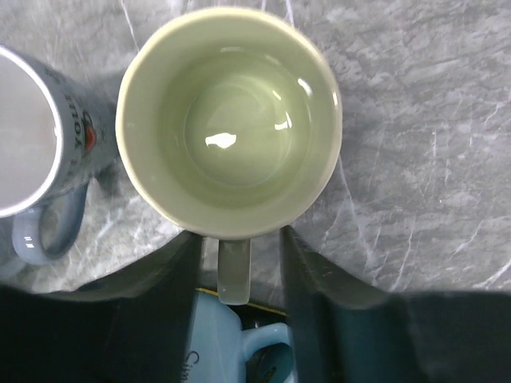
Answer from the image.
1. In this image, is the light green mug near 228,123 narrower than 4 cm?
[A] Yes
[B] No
B
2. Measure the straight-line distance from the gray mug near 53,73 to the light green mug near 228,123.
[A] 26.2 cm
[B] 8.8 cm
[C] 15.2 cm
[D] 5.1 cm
B
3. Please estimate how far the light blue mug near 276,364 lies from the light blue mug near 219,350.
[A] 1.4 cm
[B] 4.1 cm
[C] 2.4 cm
B
